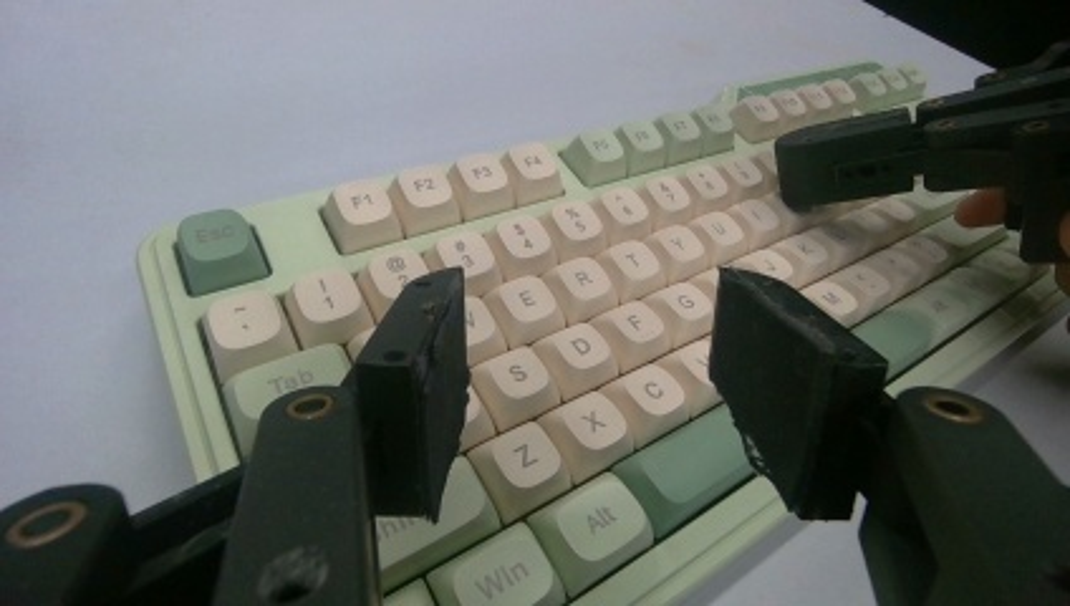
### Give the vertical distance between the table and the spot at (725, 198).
About 3.2 cm.

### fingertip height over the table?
About 5.8 cm.

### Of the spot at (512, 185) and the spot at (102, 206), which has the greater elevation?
The spot at (512, 185).

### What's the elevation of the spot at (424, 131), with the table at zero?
About 0.0 cm.

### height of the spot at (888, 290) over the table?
About 3.0 cm.

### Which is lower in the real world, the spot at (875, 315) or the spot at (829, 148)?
The spot at (875, 315).

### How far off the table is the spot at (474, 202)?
About 3.4 cm.

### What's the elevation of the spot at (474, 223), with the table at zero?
About 3.0 cm.

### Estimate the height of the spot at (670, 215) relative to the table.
About 3.2 cm.

